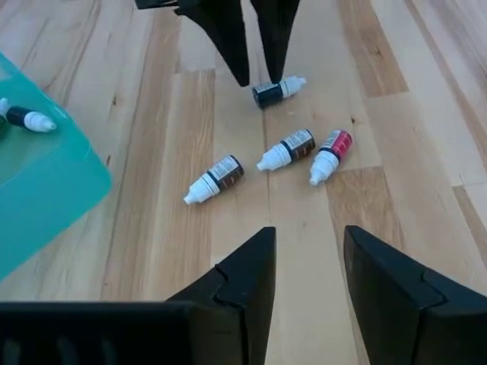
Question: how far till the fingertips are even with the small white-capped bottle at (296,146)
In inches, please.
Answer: 5.9 inches

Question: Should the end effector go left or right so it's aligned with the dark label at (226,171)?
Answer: Left

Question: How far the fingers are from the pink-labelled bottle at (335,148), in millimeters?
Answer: 146 millimeters

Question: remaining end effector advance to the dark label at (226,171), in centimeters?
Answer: 13.7 centimeters

